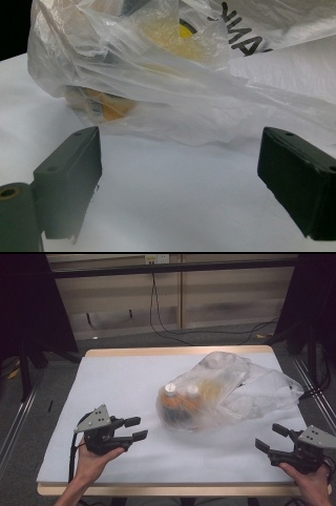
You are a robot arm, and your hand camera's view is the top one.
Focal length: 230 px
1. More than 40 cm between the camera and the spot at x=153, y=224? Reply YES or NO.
NO
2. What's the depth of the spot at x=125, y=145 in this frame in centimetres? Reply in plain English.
Its depth is about 25.3 cm.
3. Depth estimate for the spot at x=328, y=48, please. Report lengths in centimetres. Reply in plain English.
It's roughly 22.2 cm from the lens.
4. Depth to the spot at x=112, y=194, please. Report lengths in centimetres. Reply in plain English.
It's about 20.2 cm away.
